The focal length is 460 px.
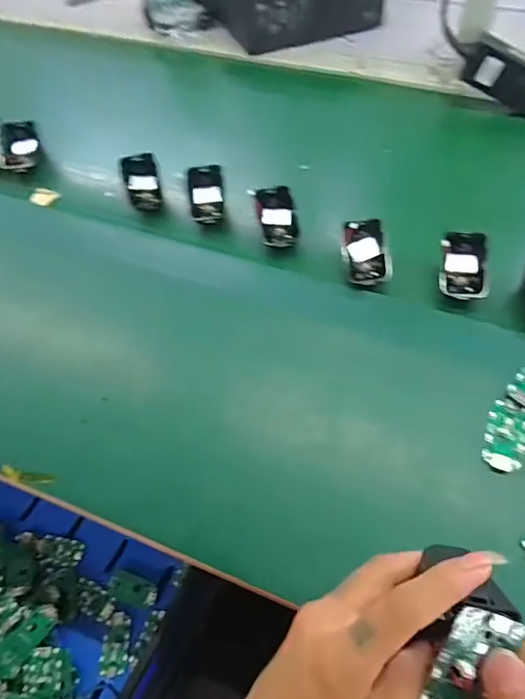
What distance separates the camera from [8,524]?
0.626m

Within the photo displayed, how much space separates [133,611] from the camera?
0.533m

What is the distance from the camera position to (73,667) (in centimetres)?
50.7

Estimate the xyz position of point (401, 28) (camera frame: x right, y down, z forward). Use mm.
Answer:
(230, -522, 791)

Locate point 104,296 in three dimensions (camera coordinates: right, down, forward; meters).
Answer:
(-0.178, -0.057, 0.547)

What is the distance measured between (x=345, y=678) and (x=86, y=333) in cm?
44.7

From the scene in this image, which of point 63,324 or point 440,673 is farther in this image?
point 63,324

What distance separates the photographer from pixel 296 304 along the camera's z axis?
0.555m

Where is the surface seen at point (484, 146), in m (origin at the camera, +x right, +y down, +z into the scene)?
(0.326, -0.295, 0.684)

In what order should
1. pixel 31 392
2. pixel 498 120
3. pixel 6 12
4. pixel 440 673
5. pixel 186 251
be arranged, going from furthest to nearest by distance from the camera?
pixel 6 12 > pixel 498 120 > pixel 186 251 > pixel 31 392 > pixel 440 673

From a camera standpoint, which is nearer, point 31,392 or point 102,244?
point 31,392

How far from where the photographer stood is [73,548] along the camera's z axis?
0.594 m

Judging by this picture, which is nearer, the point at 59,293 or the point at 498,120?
the point at 59,293

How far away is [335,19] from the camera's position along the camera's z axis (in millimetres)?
760

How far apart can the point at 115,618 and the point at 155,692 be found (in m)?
0.093

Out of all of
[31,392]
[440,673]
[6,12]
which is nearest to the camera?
[440,673]

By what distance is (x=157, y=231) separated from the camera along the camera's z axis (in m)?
0.587

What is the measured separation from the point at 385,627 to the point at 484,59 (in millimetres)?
674

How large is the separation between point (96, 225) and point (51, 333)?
0.154 meters

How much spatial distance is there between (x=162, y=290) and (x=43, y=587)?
387 mm

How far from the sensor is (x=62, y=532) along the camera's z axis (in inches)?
23.77

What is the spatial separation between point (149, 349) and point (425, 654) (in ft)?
1.376

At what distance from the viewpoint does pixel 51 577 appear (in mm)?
572
